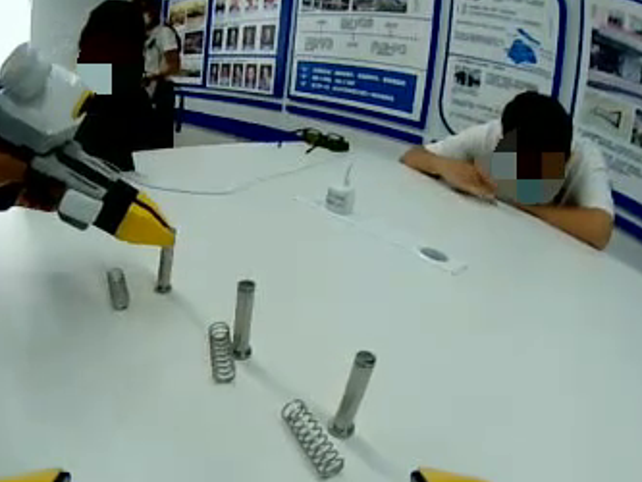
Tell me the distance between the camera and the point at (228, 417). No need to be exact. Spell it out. Twenty-two centimetres.
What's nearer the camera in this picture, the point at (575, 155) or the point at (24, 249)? The point at (24, 249).
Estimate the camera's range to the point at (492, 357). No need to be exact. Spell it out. Thirty-three centimetres.
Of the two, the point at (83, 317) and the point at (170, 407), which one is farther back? The point at (83, 317).
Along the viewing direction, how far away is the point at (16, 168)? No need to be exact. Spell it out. Twenty-three centimetres.
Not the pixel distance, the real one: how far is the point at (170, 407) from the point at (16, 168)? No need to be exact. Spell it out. Twenty-one centimetres.
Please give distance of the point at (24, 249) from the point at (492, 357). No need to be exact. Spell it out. Forty-nine centimetres.
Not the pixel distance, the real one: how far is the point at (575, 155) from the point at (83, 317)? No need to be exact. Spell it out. One hundred eleven centimetres.
